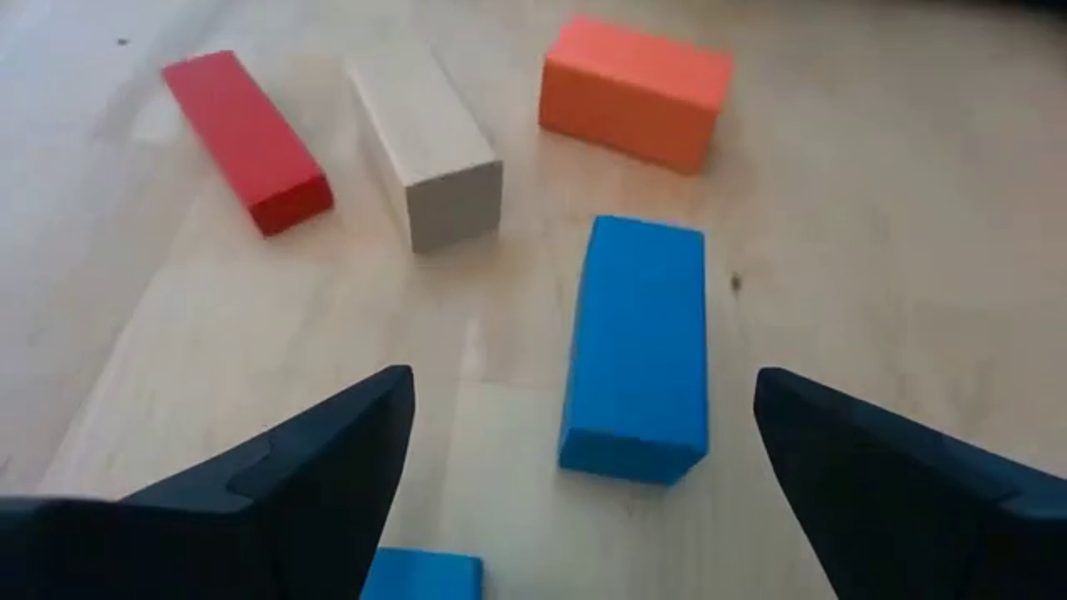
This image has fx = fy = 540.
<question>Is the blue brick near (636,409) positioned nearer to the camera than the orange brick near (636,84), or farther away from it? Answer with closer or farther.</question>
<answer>Closer</answer>
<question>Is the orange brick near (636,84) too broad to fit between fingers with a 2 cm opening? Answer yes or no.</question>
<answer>Yes</answer>
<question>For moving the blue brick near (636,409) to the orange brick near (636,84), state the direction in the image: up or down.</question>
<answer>Up</answer>
